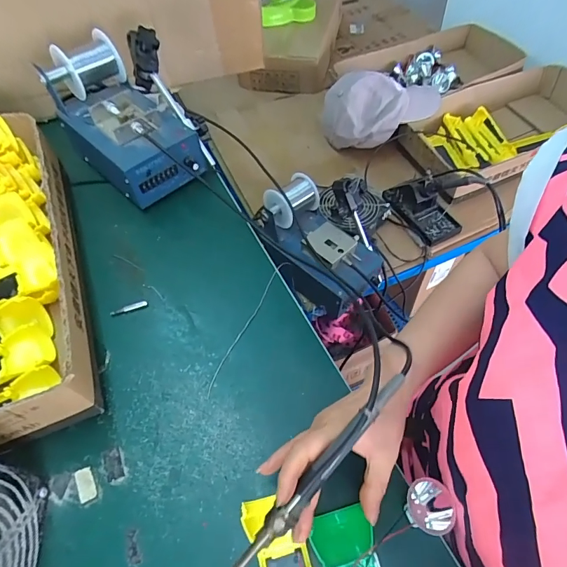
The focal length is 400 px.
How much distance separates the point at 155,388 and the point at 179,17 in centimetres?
60.3

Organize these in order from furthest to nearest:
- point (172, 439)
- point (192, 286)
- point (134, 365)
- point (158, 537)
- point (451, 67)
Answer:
point (451, 67), point (192, 286), point (134, 365), point (172, 439), point (158, 537)

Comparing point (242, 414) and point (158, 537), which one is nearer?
point (158, 537)

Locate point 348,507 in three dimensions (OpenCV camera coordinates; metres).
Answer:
(0.058, 0.200, 0.337)

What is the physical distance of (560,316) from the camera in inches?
9.42

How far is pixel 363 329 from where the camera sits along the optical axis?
975 millimetres

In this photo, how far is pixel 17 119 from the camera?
0.581 m

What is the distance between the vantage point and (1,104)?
2.235ft

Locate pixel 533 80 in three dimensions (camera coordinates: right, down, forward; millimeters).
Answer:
(648, -524, 1030)

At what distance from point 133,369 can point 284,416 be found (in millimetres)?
174

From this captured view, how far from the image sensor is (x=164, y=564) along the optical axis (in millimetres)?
330

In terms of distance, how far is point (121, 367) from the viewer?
0.444 metres

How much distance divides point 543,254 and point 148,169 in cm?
46.9

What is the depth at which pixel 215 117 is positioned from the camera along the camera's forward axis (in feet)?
3.089

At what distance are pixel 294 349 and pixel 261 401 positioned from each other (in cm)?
7.1

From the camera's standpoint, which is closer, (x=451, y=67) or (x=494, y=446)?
(x=494, y=446)

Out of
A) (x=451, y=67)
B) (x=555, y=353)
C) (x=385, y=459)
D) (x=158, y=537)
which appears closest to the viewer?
(x=555, y=353)

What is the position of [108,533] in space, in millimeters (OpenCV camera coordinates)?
(-153, 219, 348)

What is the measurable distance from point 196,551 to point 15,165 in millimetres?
525

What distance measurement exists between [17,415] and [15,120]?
42.5cm

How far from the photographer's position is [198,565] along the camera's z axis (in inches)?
12.84

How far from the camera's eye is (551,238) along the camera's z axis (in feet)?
0.913

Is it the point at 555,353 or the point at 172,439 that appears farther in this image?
the point at 172,439
